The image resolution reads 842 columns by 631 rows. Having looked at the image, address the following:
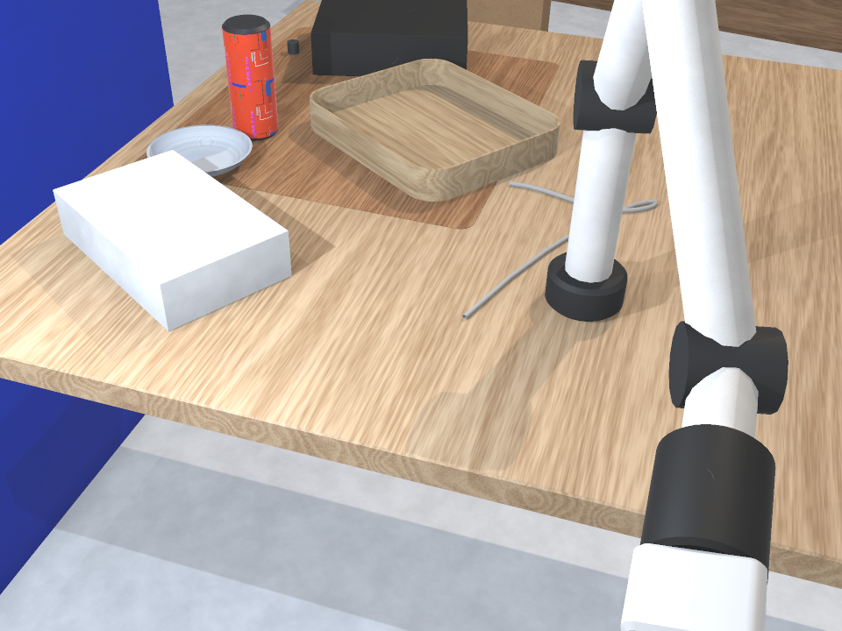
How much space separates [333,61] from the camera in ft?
4.074

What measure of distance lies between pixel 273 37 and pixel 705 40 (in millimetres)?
934

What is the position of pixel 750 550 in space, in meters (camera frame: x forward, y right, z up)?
(0.473, 0.166, -0.119)

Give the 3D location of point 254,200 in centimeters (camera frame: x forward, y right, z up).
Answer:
(99.3, -17.6, 12.2)

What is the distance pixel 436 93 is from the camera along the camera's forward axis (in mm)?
1209

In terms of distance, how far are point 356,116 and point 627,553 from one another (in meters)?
0.890

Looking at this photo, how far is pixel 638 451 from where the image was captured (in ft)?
2.329

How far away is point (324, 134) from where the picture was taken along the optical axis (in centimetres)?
110.4

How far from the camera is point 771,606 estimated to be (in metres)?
1.507

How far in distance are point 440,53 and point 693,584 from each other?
2.994 ft

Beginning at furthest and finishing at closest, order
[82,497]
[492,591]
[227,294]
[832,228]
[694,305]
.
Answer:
[82,497] > [492,591] > [832,228] > [227,294] > [694,305]

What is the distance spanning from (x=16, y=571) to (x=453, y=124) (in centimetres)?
102.9

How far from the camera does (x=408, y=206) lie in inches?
38.91

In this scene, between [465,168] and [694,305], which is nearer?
[694,305]

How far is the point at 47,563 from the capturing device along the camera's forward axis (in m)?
1.546

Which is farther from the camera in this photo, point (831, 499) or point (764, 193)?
point (764, 193)

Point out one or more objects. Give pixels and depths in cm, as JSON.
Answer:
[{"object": "bowl", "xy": [205, 146], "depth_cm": 107.5}, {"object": "box", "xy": [387, 34], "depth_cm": 121.8}]

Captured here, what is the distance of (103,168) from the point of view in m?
1.041
